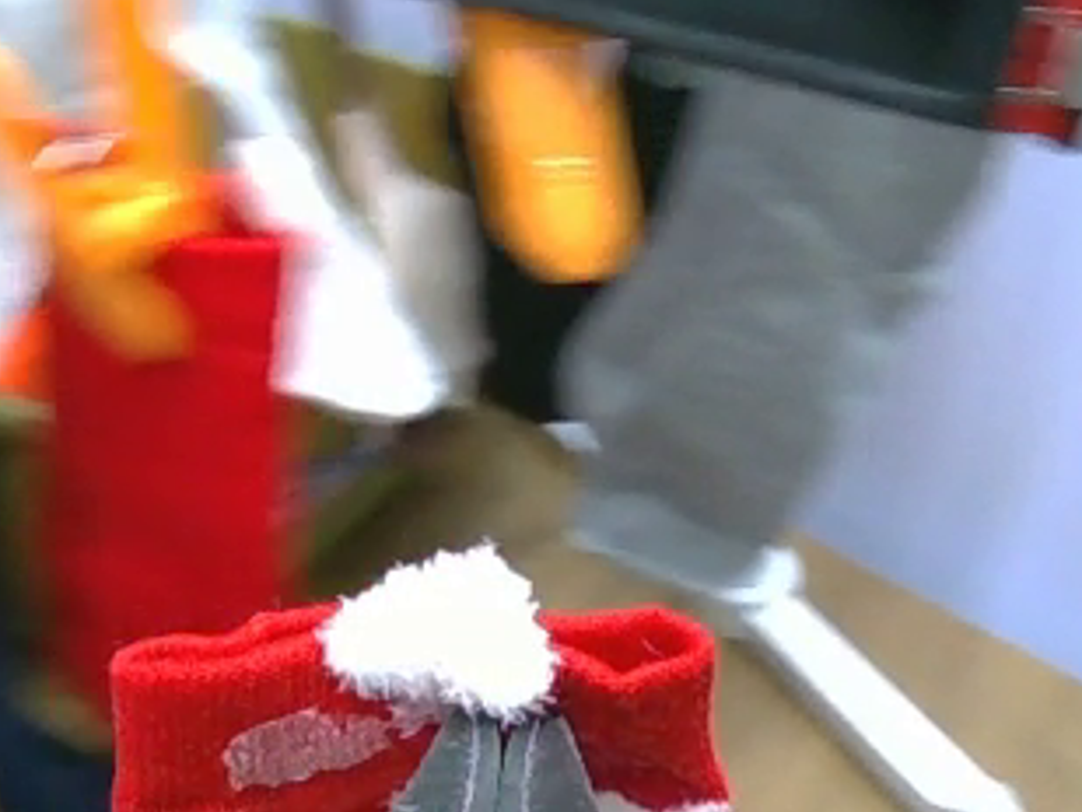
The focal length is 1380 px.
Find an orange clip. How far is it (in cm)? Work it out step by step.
Pixel: (548, 131)
Edges: (522, 20), (583, 282)
Span in the image = √((583 - 522)² + (282 - 20)²) = 269 px
Real span ≈ 3.9 cm
Distance = focal length · real span / span in the image = 1380 · 3.9 / 269 = 20.0 cm
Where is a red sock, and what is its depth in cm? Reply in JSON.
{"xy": [166, 463], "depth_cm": 23.1}
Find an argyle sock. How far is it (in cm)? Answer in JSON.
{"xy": [267, 736], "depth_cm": 14.0}
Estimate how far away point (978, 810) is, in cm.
62.3
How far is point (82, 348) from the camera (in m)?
0.217
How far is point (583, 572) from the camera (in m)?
0.726
